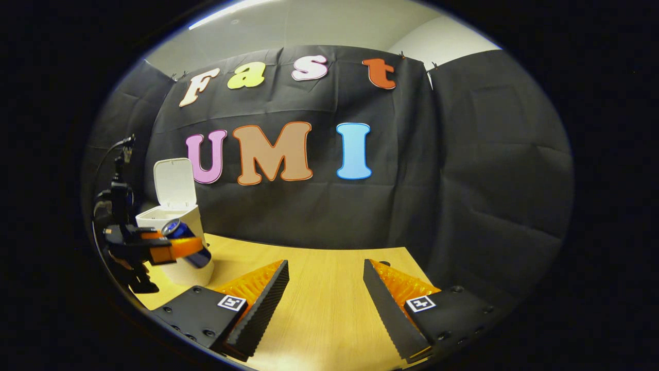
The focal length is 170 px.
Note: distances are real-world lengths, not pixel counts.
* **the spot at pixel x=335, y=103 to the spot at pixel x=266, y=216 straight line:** 66.6 cm
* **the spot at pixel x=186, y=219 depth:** 34.6 cm
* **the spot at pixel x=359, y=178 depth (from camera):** 70.8 cm
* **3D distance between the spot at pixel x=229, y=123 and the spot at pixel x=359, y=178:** 69.5 cm
